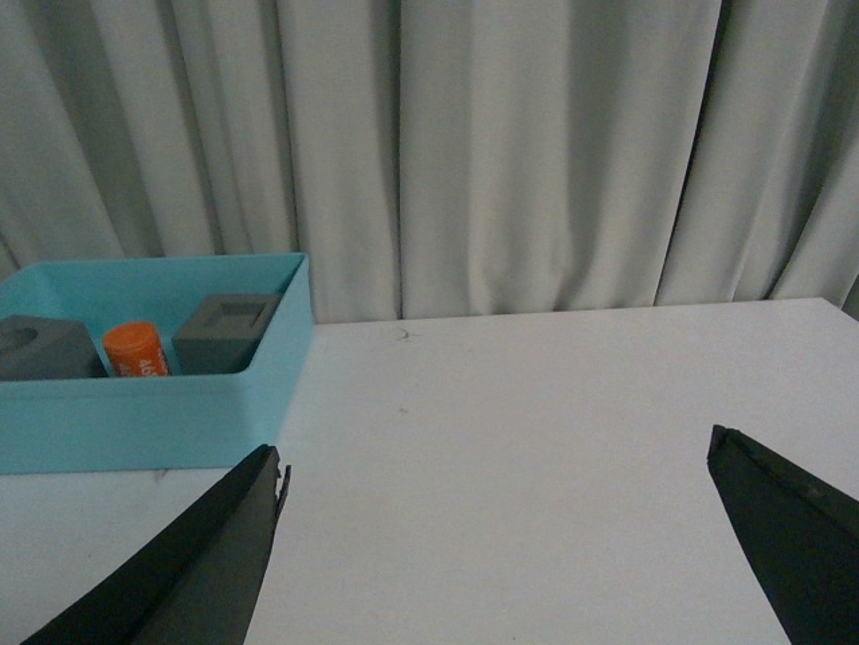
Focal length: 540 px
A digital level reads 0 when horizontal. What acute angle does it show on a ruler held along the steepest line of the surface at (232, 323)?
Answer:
about 6°
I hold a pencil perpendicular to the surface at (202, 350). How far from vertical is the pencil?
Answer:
about 88°
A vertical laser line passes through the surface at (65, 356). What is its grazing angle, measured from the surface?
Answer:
about 2°
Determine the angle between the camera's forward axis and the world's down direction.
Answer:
about 59°
